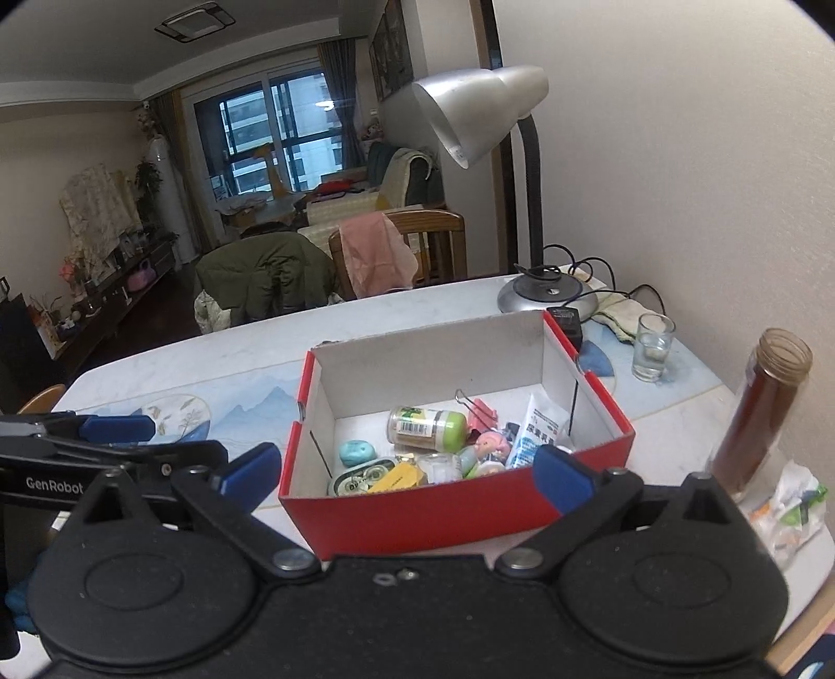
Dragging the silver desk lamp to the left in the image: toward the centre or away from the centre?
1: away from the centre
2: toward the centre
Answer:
2
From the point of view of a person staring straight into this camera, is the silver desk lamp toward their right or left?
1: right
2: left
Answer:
2
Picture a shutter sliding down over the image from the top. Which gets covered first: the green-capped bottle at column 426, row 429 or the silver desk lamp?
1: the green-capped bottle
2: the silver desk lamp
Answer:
2
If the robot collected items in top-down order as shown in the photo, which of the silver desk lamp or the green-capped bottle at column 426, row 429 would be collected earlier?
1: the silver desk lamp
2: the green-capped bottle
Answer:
1
